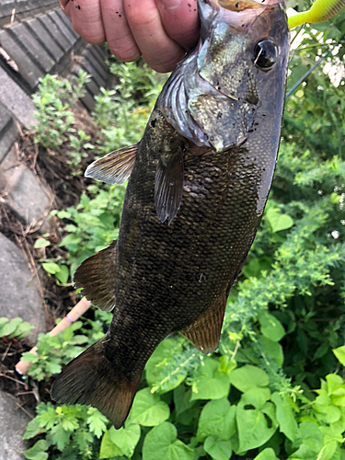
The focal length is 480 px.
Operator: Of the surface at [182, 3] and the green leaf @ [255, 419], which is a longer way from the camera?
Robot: green leaf @ [255, 419]
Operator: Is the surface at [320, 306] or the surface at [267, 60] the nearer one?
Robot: surface at [267, 60]
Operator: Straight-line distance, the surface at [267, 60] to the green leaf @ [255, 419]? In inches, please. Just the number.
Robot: 19.5
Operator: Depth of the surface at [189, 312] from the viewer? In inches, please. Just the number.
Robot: 21.5
